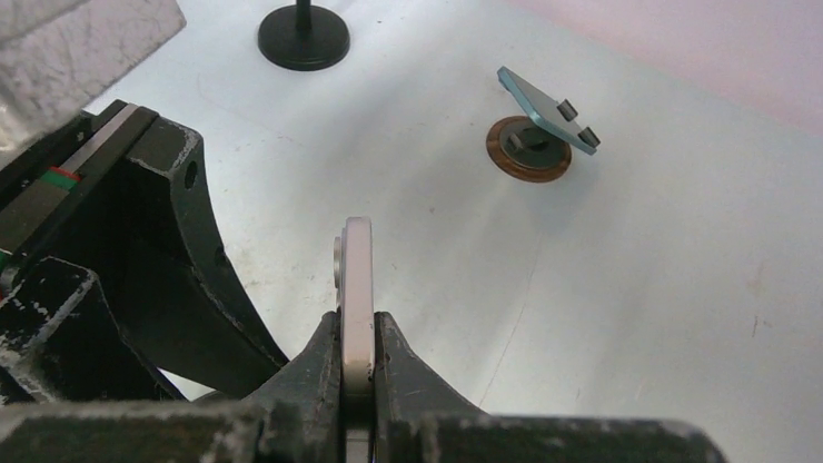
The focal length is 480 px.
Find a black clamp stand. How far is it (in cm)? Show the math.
Position in the image: (301, 32)
Edge pixels: (258, 35), (348, 35)
Span in pixels = 348 - 258 = 90 px
Real span ≈ 10.9 cm
Distance from the camera = focal length * real span / span in pixels = 480 * 10.9 / 90 = 58.1 cm
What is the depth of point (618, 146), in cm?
54.3
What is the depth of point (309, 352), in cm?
11.0
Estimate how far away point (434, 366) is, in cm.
39.8
